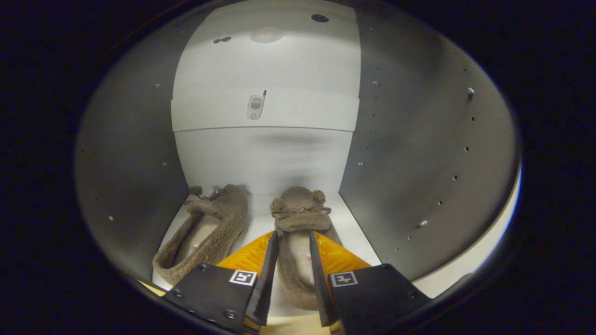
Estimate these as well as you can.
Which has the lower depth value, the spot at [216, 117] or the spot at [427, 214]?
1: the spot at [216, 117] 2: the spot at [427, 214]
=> 2: the spot at [427, 214]
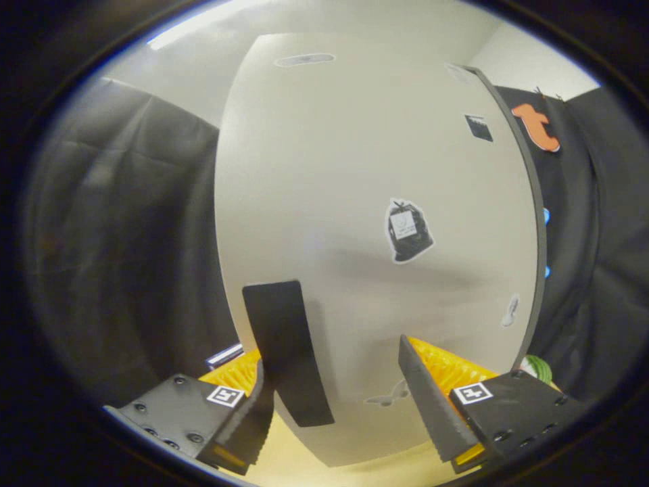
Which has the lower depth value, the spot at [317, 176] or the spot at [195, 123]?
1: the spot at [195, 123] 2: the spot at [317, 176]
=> 2: the spot at [317, 176]
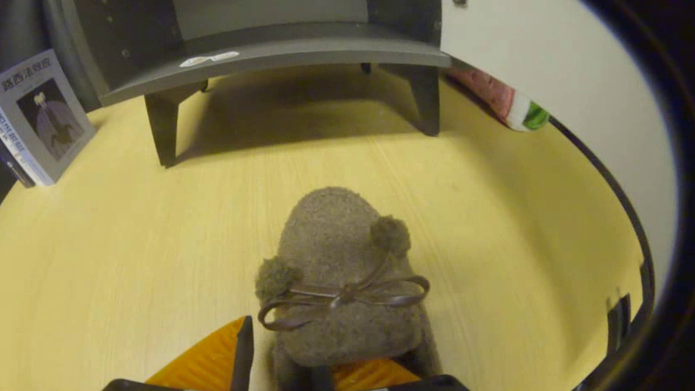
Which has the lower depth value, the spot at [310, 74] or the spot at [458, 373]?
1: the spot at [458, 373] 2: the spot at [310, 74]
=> 1: the spot at [458, 373]
